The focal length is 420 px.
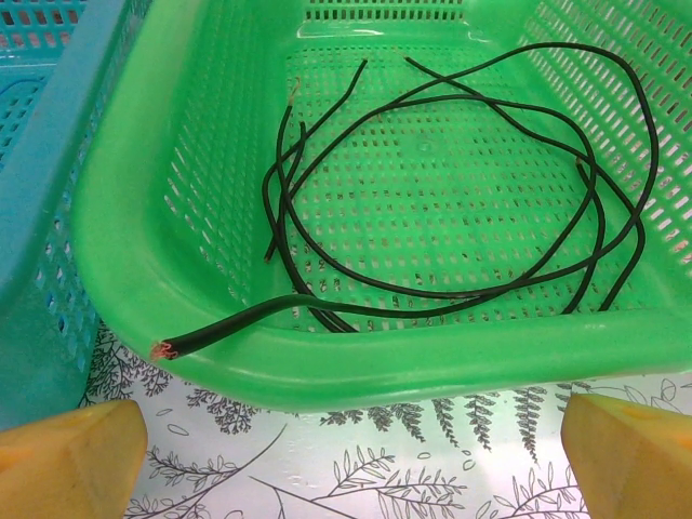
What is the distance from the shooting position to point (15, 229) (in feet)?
0.27

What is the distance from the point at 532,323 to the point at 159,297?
7.8 centimetres

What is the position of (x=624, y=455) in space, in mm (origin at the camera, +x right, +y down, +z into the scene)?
(49, 35, 74)

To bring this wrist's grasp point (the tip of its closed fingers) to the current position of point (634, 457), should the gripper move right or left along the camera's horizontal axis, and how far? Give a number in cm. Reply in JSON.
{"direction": "right", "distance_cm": 4.8}

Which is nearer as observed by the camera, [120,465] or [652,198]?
[120,465]

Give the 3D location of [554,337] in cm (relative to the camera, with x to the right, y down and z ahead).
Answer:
(4.1, 1.6, 8.5)

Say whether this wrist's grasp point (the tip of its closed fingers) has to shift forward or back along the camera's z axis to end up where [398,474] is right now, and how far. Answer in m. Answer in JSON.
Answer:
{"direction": "forward", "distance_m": 0.062}

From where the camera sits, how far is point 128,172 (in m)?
0.10

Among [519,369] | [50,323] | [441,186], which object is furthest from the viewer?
[441,186]

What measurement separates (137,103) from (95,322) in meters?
0.10

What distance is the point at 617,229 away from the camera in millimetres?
225

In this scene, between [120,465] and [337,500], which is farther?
[337,500]

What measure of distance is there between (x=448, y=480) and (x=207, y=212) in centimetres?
13.1

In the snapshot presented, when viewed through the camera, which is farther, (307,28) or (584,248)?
(307,28)

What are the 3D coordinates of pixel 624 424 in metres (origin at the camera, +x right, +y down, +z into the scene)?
(0.049, 0.030, 0.075)

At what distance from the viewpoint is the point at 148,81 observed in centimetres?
12.9

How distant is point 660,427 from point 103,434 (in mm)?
101

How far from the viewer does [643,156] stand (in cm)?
23.2

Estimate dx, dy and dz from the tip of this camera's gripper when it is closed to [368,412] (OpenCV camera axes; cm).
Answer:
(0.6, 2.6, 7.5)

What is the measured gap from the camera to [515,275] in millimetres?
210

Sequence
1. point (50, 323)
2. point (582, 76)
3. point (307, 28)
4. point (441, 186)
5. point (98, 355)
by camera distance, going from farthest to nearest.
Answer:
point (307, 28) > point (582, 76) > point (441, 186) > point (98, 355) > point (50, 323)

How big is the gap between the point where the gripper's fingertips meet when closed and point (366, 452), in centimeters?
7.6

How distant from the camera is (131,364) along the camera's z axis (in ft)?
0.58

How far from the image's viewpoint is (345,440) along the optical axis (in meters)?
0.16

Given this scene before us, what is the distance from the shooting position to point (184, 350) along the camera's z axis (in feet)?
0.24

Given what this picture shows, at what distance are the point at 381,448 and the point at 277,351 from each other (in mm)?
102
